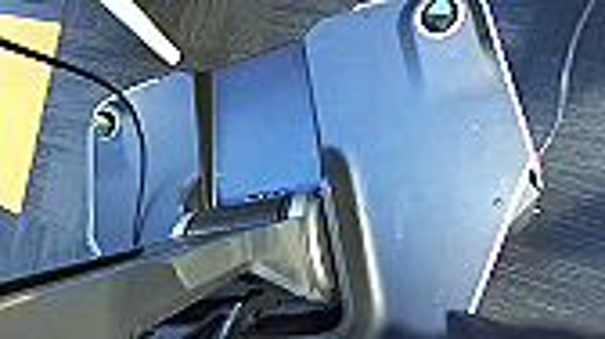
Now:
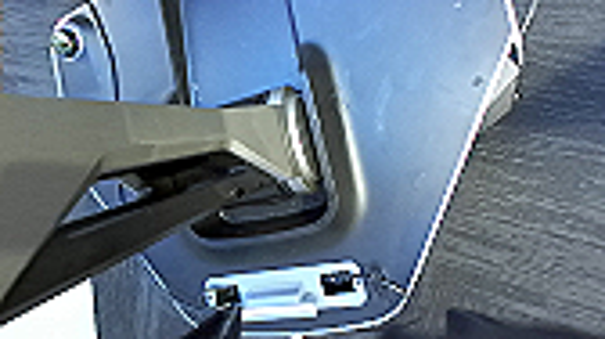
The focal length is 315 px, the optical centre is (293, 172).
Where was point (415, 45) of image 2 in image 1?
[435, 160]
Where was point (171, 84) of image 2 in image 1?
[196, 170]
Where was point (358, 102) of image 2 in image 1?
[376, 208]
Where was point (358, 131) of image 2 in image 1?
[376, 237]
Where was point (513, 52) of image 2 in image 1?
[531, 177]
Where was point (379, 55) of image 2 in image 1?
[399, 166]
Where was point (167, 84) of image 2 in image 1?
[192, 170]
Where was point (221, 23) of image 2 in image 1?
[249, 118]
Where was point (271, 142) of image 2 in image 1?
[291, 254]
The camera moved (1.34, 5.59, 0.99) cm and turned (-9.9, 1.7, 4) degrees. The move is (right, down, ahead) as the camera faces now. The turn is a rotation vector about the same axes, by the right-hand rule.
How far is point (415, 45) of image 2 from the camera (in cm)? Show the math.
In image 1: (435, 160)
Lens distortion: small
Without the rotation = (435, 160) rotated by (9.9, -1.7, -4) degrees = (424, 95)
Disparity in y = 95 - 45 = 50 px
Pixels from centre = 95 - 172 = -77 px
Depth = (focal length · move down - pixels from centre · move ahead) / disparity = (315 · 5.59 - (-77) · 0.99) / 50 = (1760.85 - (-76.23)) / 50 = 1837.08 / 50 = 36.7 cm
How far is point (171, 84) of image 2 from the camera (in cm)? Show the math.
In image 1: (196, 170)
Lens distortion: small
Without the rotation = (196, 170) rotated by (9.9, -1.7, -4) degrees = (182, 122)
Disparity in y = 122 - 84 = 38 px
Pixels from centre = 122 - 172 = -50 px
Depth = (focal length · move down - pixels from centre · move ahead) / disparity = (315 · 5.59 - (-50) · 0.99) / 38 = (1760.85 - (-49.5)) / 38 = 1810.35 / 38 = 47.6 cm
